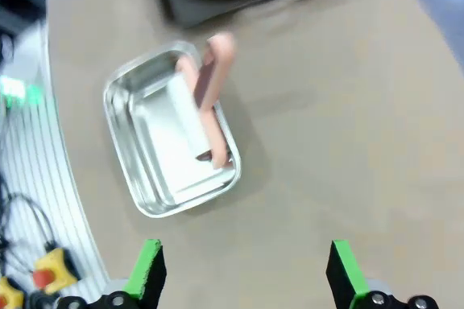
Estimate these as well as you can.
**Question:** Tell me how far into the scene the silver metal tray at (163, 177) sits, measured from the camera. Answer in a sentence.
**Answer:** It's 0.362 meters away.

